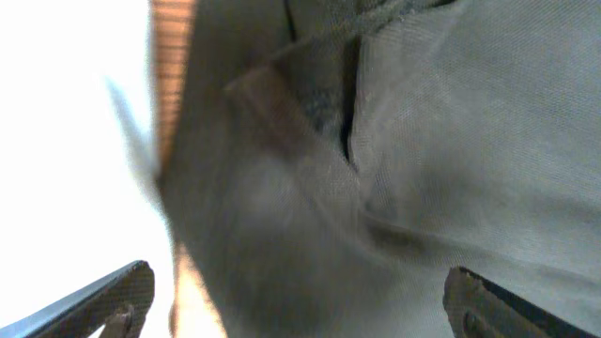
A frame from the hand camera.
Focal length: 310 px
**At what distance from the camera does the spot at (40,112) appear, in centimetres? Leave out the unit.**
9.6

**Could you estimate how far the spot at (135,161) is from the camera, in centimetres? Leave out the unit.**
10.6

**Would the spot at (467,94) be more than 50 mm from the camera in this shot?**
Yep

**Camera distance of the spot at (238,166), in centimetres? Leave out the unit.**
11.5

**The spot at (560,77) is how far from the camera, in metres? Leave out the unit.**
0.102

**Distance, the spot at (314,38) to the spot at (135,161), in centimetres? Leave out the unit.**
7.4

